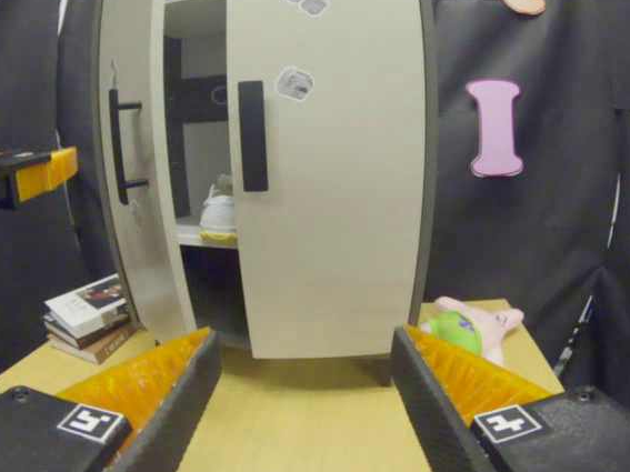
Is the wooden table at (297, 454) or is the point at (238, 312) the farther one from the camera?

point at (238, 312)

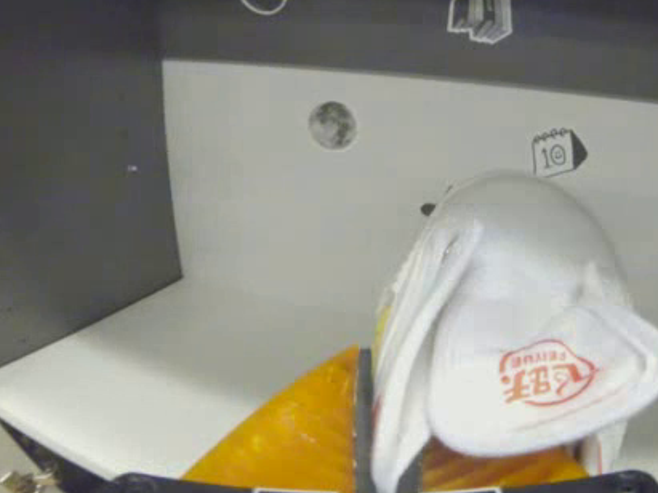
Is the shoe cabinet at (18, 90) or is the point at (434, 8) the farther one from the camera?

point at (434, 8)

